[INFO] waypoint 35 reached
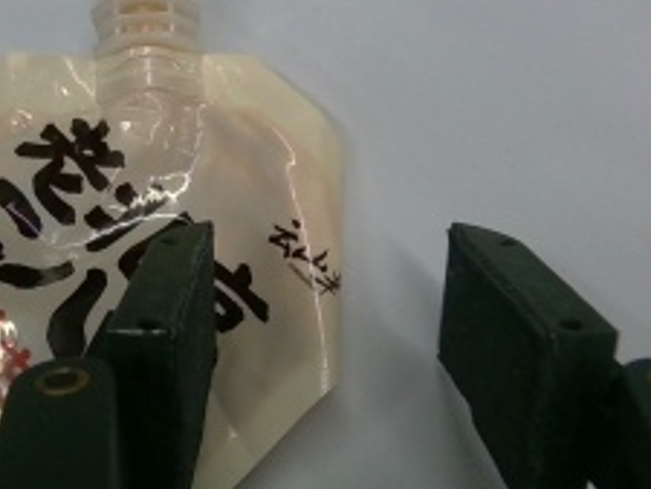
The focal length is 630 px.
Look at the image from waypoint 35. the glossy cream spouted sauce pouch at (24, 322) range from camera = 10 cm
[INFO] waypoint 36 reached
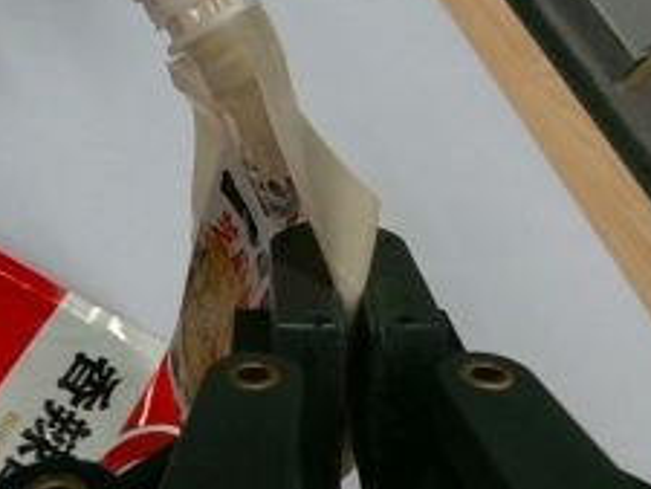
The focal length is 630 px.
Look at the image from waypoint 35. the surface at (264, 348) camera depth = 10 cm
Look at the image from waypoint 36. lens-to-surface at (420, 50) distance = 47 cm
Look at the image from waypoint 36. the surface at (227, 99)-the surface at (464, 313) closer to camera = the surface at (227, 99)
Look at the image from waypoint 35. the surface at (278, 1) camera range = 15 cm
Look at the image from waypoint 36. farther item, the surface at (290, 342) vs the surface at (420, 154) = the surface at (420, 154)
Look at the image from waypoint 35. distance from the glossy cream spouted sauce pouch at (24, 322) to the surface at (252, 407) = 4 cm
